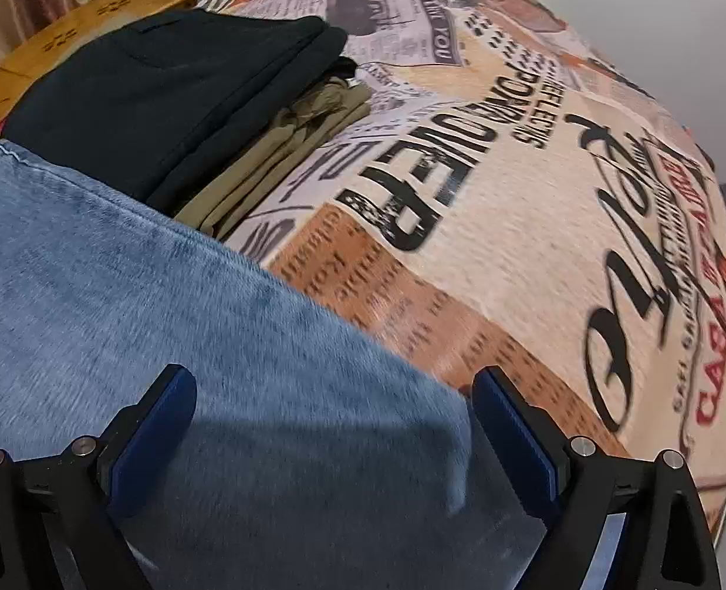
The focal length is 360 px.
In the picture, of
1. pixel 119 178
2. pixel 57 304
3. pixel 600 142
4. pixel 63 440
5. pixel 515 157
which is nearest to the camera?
pixel 63 440

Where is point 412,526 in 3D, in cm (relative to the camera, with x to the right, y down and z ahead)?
(1.9, 7.9, 10.5)

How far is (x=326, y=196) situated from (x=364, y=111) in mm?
139

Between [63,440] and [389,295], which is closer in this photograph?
[63,440]

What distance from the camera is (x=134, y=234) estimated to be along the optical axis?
119mm

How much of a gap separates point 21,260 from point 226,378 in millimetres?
128

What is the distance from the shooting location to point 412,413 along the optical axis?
11.5 cm

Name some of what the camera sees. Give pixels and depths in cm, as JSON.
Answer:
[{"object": "printed bedspread", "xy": [519, 213], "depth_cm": 16.0}]

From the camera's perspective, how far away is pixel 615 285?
15.5cm

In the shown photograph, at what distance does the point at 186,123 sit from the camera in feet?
0.483

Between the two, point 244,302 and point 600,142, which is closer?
point 244,302

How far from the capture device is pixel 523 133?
7.83 inches

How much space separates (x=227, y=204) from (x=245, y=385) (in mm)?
90

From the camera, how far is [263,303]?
114 millimetres

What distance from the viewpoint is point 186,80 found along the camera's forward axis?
0.545 feet

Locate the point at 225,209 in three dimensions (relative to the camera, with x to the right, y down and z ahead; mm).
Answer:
(-63, -39, 155)

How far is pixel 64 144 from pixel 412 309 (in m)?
0.215

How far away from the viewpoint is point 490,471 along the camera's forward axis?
0.382 ft
